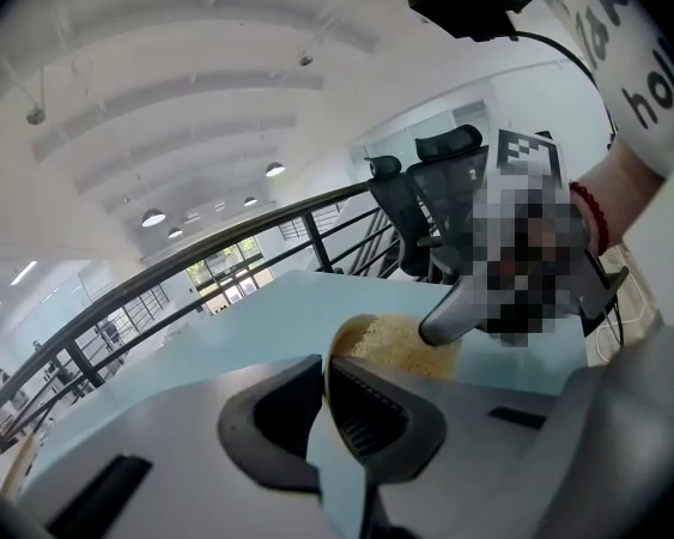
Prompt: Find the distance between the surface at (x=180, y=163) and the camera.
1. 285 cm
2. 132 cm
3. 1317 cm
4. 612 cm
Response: 1.

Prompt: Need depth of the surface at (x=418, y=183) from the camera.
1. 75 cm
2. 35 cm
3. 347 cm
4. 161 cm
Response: 1.

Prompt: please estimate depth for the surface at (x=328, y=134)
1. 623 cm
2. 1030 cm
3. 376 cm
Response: 3.

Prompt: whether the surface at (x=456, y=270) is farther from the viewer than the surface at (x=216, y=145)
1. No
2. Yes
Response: 1.

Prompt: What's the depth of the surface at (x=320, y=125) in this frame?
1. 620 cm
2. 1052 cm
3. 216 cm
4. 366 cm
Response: 4.

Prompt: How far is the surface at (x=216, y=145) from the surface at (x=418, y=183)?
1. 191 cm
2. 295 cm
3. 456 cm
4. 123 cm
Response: 3.

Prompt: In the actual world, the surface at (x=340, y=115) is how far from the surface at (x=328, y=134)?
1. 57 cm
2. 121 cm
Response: 1.

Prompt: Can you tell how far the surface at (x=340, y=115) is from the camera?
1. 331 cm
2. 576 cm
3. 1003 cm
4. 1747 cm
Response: 1.

